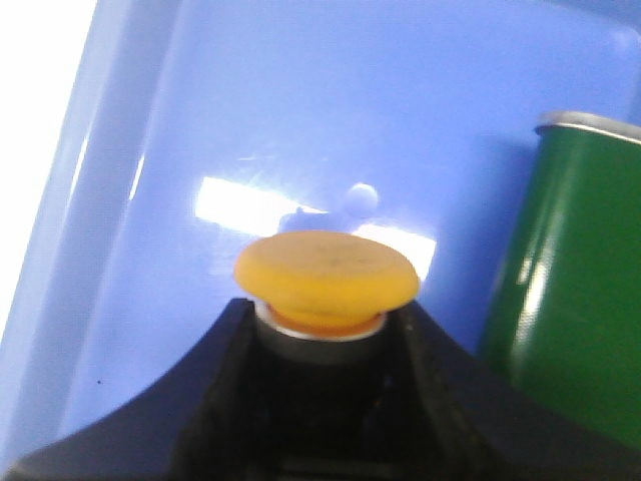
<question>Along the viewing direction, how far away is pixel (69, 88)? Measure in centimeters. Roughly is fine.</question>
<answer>Roughly 20 cm.</answer>
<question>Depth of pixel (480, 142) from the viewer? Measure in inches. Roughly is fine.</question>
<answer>Roughly 9 in.</answer>
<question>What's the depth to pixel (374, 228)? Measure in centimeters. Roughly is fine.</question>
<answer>Roughly 23 cm.</answer>
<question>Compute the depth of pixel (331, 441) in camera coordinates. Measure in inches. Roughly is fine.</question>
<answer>Roughly 4 in.</answer>
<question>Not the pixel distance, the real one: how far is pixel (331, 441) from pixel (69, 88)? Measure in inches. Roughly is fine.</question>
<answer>Roughly 7 in.</answer>
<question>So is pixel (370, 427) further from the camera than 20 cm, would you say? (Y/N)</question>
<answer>N.</answer>
